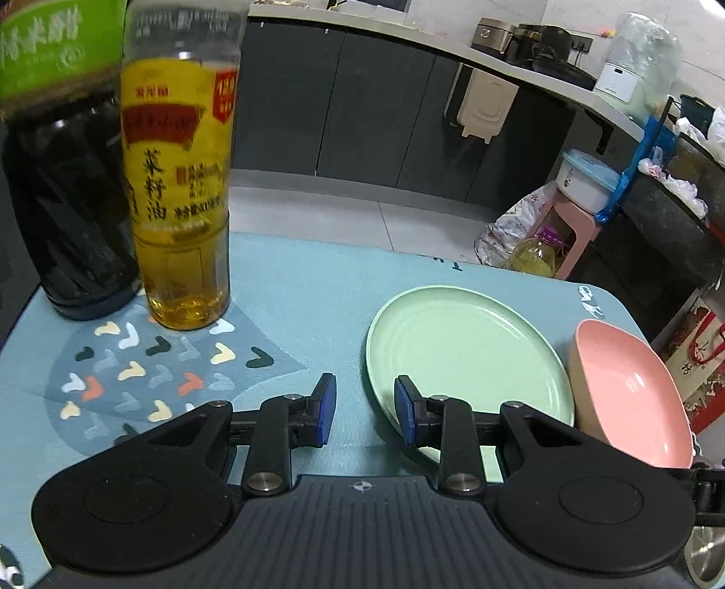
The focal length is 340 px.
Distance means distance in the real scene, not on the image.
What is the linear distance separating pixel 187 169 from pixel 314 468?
0.455 feet

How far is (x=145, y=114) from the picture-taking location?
9.4 cm

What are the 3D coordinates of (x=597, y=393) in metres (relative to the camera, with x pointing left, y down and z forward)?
(-0.180, 0.069, 0.208)

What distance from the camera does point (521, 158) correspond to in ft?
4.121

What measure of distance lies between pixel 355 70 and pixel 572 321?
43.83 inches

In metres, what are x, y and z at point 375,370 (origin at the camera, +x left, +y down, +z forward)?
(-0.007, 0.035, 0.178)

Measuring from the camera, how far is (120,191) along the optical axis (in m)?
0.135

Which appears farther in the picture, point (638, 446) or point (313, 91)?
point (313, 91)

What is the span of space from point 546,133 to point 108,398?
1589 mm

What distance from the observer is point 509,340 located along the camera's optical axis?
225mm

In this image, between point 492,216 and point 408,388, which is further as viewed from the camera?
point 492,216

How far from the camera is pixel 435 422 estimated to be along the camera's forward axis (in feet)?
0.336

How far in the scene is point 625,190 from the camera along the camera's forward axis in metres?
0.688

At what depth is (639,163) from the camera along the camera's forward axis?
0.616 m

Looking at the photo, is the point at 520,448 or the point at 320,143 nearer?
the point at 520,448

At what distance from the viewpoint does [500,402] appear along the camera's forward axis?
0.186m

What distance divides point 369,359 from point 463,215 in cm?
142.9
